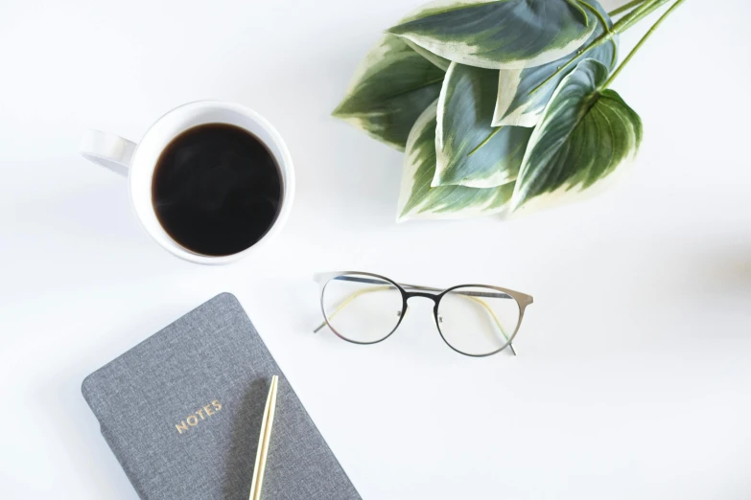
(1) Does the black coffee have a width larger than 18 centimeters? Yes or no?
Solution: no
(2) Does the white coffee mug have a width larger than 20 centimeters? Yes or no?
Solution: no
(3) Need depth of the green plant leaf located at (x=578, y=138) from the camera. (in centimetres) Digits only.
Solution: 48.5
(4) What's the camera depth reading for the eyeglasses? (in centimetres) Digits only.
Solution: 53.6
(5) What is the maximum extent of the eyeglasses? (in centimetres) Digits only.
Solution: 12.9
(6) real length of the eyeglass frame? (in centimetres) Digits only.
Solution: 12.8
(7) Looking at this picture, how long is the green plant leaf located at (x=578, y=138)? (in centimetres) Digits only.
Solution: 9.6
